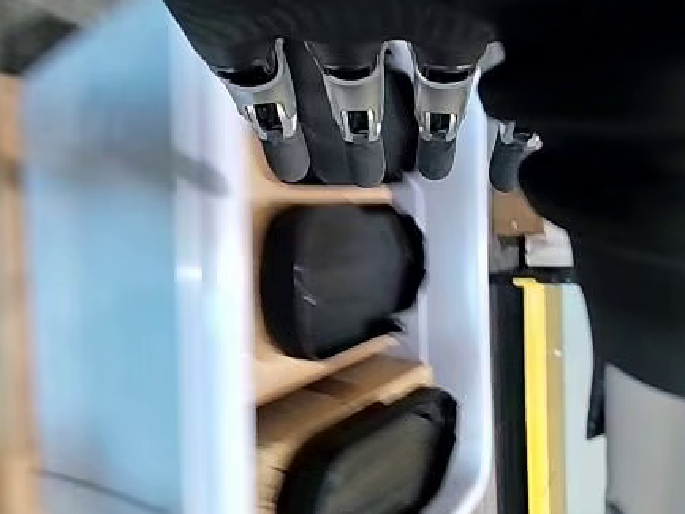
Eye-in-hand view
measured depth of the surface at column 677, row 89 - 4.5 cm
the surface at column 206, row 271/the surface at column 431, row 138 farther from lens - the surface at column 206, row 271
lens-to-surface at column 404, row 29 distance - 8.5 cm
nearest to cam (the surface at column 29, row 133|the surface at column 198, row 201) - the surface at column 198, row 201
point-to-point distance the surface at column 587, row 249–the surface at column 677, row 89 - 2.2 cm
